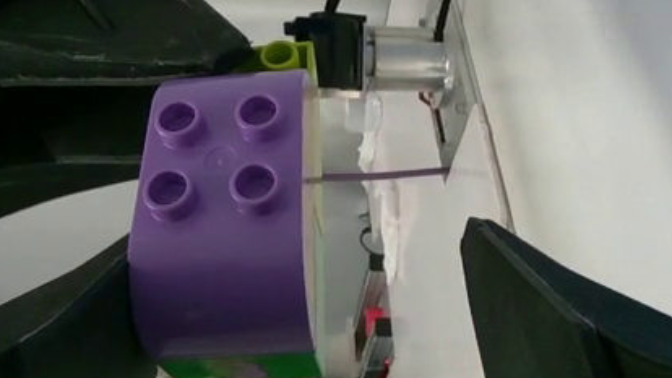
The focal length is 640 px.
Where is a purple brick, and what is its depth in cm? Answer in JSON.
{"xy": [216, 250], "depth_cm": 11.2}
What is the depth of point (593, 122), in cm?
35.8
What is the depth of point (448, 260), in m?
0.65
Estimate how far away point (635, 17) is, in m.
0.31
